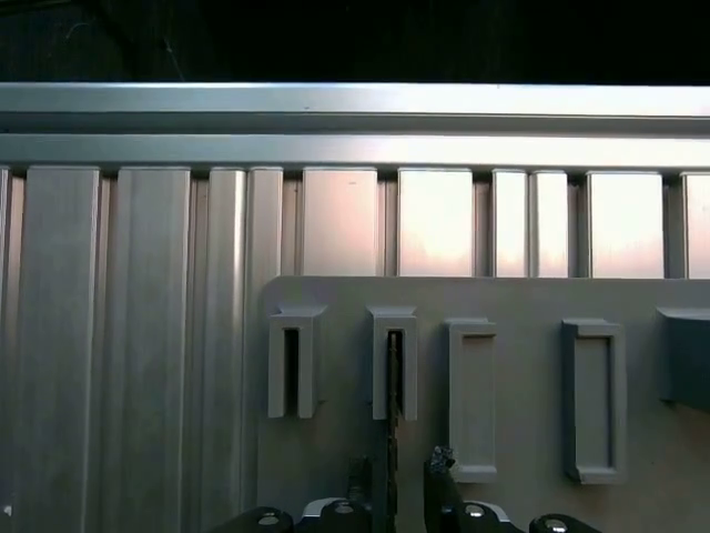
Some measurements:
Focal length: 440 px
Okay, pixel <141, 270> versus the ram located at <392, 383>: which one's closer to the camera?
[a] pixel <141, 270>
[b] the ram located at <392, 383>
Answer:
[b] the ram located at <392, 383>
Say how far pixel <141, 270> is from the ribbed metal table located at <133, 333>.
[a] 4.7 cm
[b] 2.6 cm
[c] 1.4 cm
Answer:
[b] 2.6 cm
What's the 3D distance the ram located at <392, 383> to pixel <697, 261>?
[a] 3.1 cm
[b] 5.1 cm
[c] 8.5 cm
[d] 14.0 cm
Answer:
[d] 14.0 cm
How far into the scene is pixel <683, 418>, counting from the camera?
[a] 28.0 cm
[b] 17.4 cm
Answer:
[b] 17.4 cm
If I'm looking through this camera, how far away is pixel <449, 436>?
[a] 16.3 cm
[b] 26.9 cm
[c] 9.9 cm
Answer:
[a] 16.3 cm
